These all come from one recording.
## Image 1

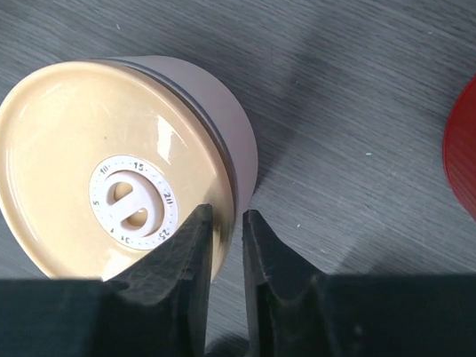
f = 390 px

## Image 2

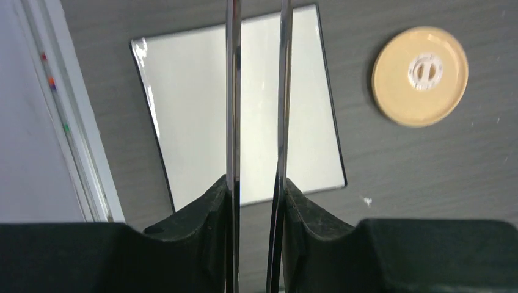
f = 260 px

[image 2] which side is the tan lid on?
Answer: Right
